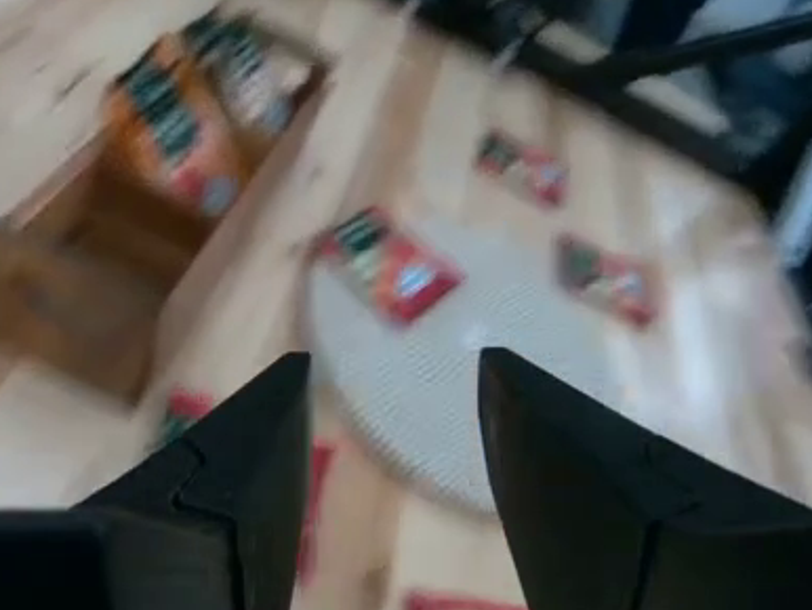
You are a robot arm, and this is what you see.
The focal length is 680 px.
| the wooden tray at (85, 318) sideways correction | left by 10 cm |
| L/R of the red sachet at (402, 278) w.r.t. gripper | right |
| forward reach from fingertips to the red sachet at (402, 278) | 26 cm |
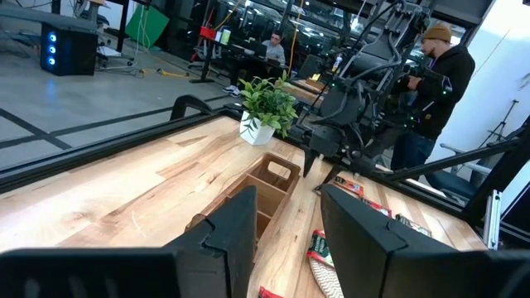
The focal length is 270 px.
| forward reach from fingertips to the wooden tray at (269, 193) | 26 cm |
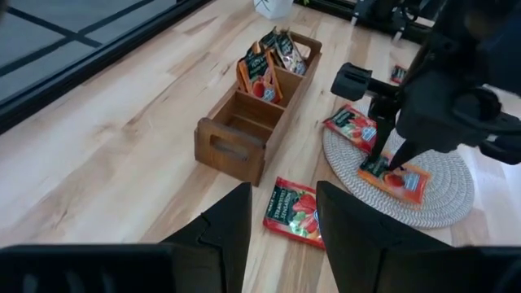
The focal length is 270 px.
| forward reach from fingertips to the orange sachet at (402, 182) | 18 cm |
